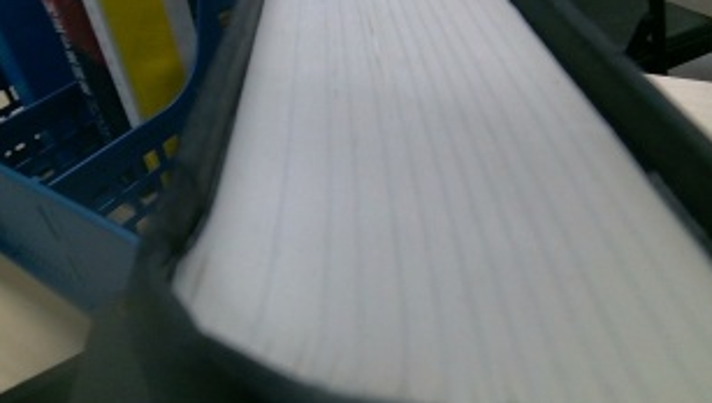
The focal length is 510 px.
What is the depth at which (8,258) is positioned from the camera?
1.013 feet

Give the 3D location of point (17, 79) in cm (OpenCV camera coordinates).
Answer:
(-23.5, -8.5, 32.4)

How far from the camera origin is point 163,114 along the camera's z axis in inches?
10.80

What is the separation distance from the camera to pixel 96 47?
284mm

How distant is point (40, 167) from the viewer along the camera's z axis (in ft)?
1.001

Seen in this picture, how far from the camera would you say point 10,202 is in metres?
0.247

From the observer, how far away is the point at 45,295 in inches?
11.30

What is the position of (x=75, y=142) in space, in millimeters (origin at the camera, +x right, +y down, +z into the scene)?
(-188, -40, 319)

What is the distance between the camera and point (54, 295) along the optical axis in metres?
0.287

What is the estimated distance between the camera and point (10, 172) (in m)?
0.223

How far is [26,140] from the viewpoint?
28.9cm

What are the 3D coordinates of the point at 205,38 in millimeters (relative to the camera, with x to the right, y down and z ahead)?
(-88, -96, 285)
